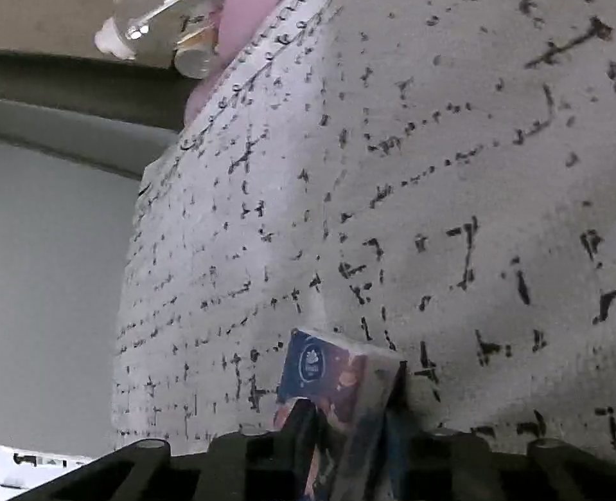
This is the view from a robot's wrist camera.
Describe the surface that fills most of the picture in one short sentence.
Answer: It is a pale, slightly wrinkled fabric with rows of dark marks printed on it.
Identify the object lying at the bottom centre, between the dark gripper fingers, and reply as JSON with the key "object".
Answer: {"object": "small blue and white packet"}
Could you figure out which of point (564,142) and the blue pack seen at (332,387) is farther away?
Answer: blue pack seen at (332,387)
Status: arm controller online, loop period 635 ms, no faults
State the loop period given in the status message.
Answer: 635 ms
More than 60 centimetres between the camera and point (254,182)? Yes or no?
Answer: no
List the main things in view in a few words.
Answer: patterned fabric, small packet, clear bottle, pink item, dark gripper fingers
Estimate how far from the lens point (180,267) is. In cm, please. Round it. Number only.
Answer: 36
